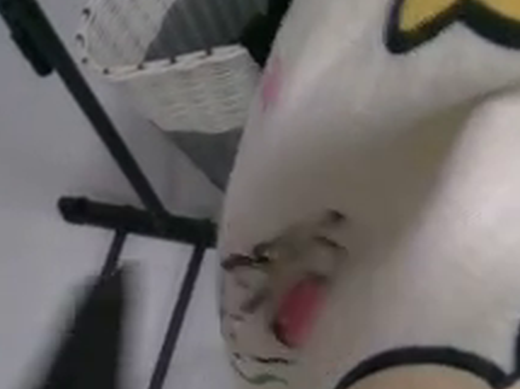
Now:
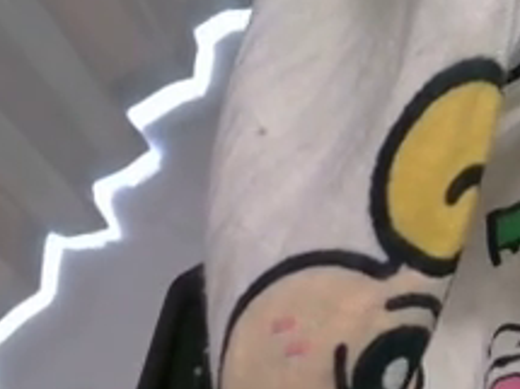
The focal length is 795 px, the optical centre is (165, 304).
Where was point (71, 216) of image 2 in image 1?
out of view
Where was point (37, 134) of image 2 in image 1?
out of view
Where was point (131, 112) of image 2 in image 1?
out of view
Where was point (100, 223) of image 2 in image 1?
out of view
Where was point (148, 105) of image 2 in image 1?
out of view
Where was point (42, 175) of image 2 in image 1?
out of view
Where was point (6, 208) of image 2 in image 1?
out of view
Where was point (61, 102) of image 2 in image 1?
out of view
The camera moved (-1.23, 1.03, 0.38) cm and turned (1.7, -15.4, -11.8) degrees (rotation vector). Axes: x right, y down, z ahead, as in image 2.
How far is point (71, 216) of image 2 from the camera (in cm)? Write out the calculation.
In image 1: out of view, so can't triangulate
Estimated depth ≈ 157.2 cm
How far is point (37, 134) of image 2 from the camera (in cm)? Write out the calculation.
In image 1: out of view, so can't triangulate
Estimated depth ≈ 142.3 cm
